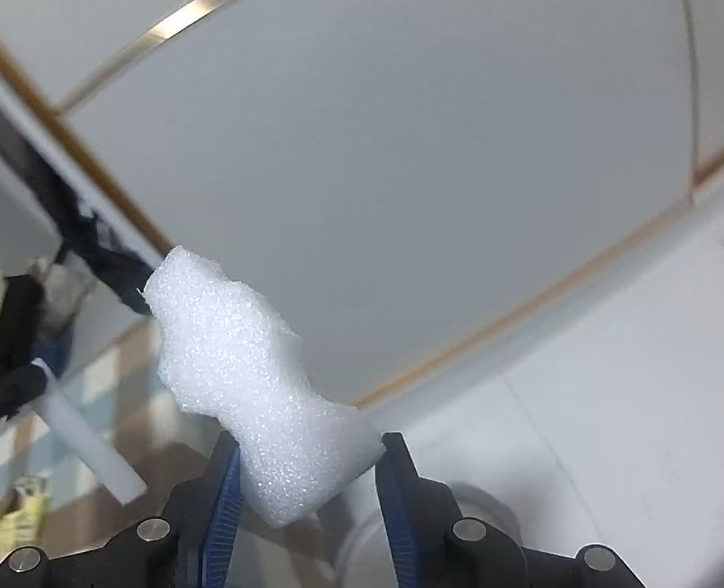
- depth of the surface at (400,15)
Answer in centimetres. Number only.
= 35.1
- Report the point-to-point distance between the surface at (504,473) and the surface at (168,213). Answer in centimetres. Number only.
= 59.2
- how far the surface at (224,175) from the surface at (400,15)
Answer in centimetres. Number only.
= 22.5
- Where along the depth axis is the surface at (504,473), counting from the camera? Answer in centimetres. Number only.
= 62.8
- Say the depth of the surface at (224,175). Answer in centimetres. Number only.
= 39.1
